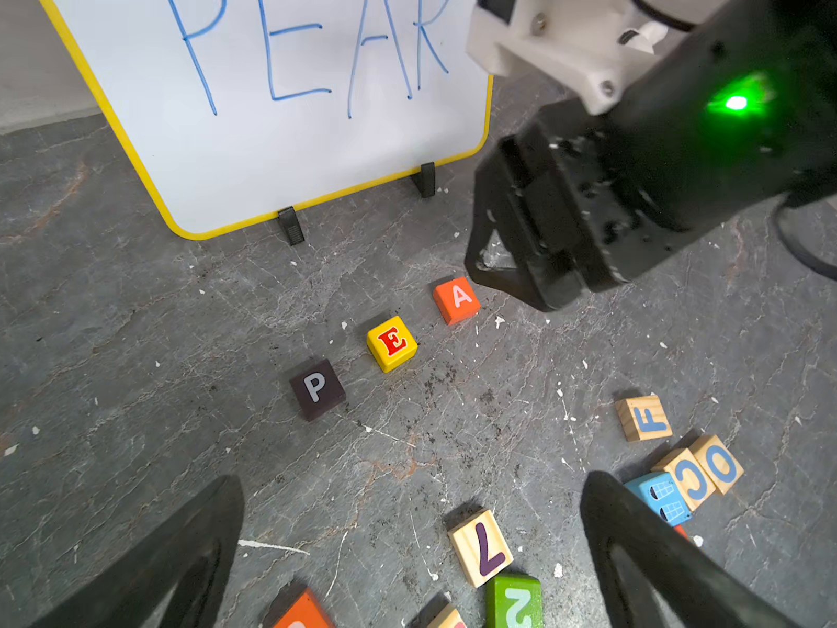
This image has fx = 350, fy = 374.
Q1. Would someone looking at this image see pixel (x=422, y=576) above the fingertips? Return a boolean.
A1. false

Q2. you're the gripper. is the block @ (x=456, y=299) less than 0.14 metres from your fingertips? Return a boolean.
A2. false

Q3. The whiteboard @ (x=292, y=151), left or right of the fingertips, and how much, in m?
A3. left 0.094 metres

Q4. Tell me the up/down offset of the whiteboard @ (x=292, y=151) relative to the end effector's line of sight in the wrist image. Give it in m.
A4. up 0.061 metres

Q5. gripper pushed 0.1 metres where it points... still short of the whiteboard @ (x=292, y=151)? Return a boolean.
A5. true

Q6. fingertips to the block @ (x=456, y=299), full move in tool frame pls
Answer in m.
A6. right 0.037 metres, then down 0.043 metres, then forward 0.199 metres

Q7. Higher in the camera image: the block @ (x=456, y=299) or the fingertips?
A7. the block @ (x=456, y=299)

